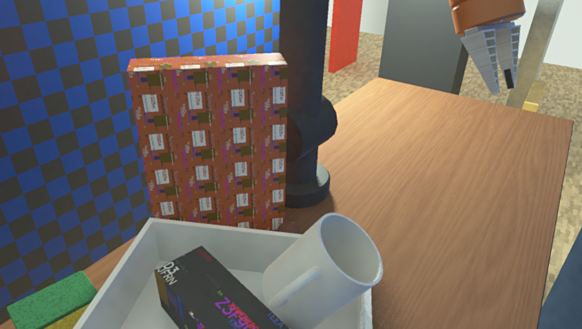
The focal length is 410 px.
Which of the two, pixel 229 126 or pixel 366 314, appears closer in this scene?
pixel 366 314

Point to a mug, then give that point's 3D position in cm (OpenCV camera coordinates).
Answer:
(326, 274), at (3.4, 10.7, 40.4)

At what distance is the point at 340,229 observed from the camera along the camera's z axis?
477 mm

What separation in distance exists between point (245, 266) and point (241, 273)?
12 millimetres

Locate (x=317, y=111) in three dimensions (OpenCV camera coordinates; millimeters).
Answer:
(43, -86, 668)

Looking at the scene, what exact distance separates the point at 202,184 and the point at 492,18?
1.345 feet

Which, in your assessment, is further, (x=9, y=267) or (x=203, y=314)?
(x=9, y=267)

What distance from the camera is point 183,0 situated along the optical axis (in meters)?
1.03

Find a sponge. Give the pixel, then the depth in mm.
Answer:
(54,304), 490 mm

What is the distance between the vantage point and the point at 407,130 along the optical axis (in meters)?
1.00

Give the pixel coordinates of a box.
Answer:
(213, 137)

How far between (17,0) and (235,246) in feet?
1.93

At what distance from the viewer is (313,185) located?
0.72m

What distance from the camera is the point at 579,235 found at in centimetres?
117.3

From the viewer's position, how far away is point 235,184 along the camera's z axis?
0.59m

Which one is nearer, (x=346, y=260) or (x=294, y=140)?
(x=346, y=260)

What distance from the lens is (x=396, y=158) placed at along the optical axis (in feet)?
2.90

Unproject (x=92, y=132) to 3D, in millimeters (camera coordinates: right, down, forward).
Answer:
(-444, -71, 928)

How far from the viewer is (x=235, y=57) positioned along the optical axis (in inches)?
21.07

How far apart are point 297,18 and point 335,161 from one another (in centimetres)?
35.7
